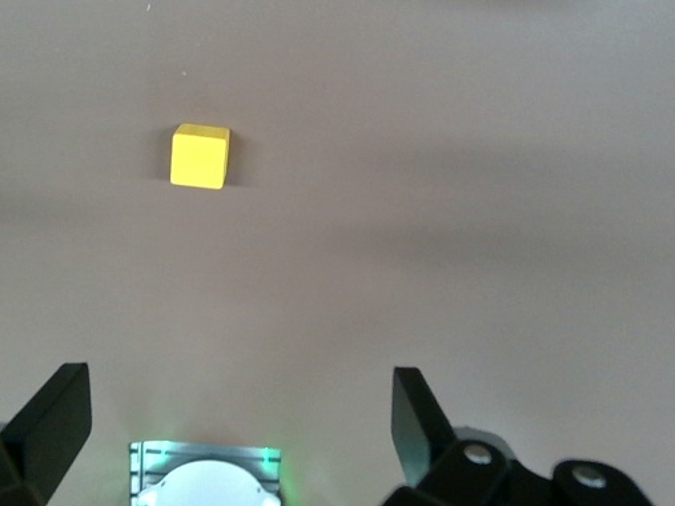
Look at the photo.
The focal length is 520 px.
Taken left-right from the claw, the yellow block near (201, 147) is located 59 millimeters left.
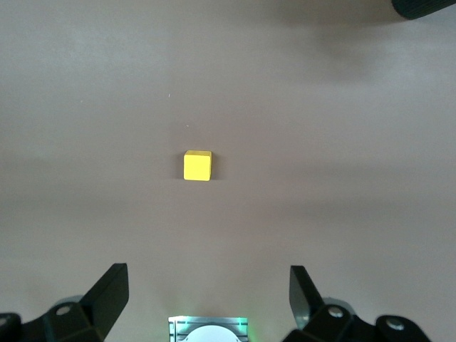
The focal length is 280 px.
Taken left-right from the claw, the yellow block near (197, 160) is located 47 millimeters left.
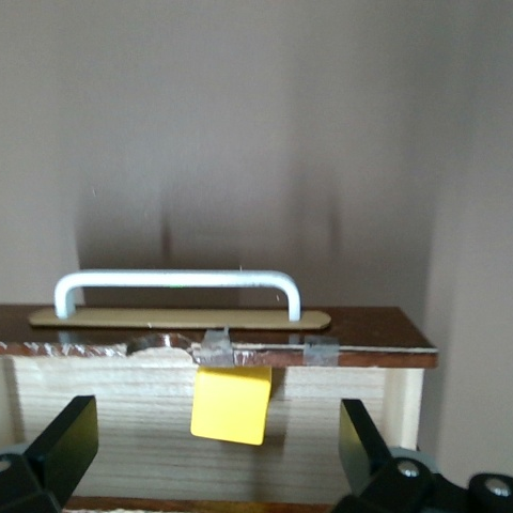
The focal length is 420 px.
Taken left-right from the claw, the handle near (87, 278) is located 98 millimeters left.
